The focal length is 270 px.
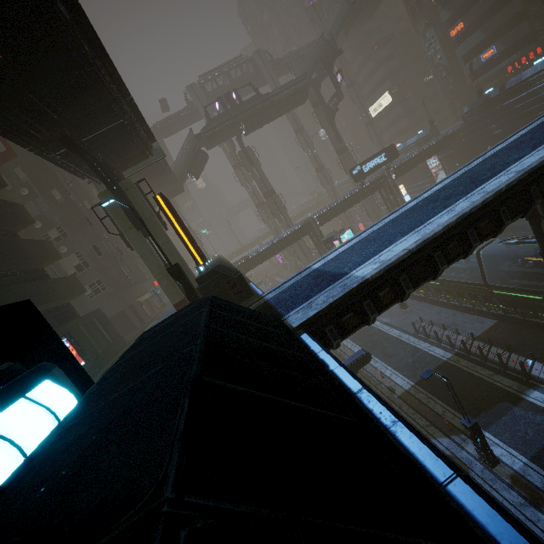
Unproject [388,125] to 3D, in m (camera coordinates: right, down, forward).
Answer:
(29.54, -37.06, 68.75)

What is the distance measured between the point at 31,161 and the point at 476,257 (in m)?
38.8

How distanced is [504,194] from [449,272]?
69.3ft

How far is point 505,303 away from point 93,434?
26454 mm

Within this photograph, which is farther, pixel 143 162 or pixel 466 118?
pixel 466 118

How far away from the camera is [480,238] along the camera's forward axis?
8.88 meters

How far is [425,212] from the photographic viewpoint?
9156mm

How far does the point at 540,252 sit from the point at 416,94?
65.5 metres

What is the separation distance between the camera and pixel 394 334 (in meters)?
24.9

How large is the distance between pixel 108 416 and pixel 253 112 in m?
45.8

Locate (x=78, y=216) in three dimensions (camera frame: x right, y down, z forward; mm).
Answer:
(-18384, -5293, 25859)

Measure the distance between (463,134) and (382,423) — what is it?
5153cm

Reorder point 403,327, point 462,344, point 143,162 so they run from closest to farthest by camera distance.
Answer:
point 462,344
point 143,162
point 403,327

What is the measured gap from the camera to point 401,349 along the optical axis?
2253 cm

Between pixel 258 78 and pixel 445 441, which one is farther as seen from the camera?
pixel 258 78

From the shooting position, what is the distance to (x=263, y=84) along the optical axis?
200 feet

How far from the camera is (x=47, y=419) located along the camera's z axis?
1.59 meters

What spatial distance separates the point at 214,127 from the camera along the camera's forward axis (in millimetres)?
38844

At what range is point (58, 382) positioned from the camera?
1.89 m

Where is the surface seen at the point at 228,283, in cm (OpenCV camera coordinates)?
(-194, 51, 1207)

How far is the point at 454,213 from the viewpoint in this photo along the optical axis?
7.62 metres

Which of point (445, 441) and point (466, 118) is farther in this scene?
point (466, 118)

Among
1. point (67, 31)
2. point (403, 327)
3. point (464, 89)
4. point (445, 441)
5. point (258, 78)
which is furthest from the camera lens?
point (258, 78)
